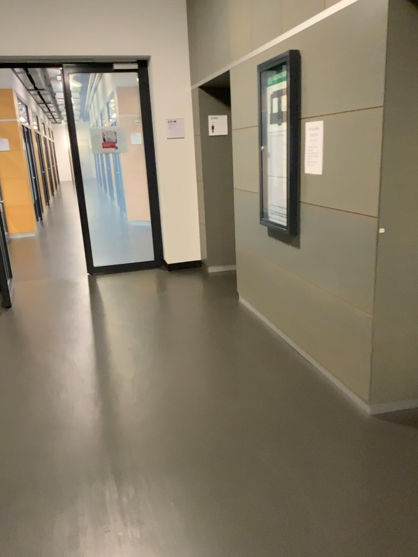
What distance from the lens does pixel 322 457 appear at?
219 centimetres

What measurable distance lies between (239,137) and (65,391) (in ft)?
7.95

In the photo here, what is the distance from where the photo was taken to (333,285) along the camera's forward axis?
2729 mm

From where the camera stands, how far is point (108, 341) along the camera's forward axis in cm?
366

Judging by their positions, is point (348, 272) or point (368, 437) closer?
point (368, 437)

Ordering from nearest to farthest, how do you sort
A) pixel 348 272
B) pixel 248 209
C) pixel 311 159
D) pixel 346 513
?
pixel 346 513, pixel 348 272, pixel 311 159, pixel 248 209

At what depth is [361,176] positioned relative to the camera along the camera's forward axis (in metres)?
2.31

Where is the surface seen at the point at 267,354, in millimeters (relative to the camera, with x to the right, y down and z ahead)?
(430, 593, 3311)

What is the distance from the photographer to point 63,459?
2273 millimetres

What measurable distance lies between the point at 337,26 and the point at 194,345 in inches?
90.5

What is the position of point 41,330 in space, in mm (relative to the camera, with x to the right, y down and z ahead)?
(-1443, 505, 3975)

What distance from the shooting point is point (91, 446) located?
7.76 feet

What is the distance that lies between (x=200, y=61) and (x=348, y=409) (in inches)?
151

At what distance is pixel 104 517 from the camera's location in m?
1.89

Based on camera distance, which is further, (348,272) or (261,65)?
(261,65)

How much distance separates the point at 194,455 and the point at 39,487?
722 millimetres

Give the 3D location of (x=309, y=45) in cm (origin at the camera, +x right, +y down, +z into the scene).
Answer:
(58, -130, 264)

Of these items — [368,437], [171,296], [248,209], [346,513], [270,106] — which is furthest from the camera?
[171,296]

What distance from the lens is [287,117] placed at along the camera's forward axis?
2.92 metres

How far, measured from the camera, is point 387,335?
236 cm

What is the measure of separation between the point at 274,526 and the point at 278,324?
1.90 metres

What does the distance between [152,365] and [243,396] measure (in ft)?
2.50

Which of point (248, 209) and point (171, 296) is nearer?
point (248, 209)
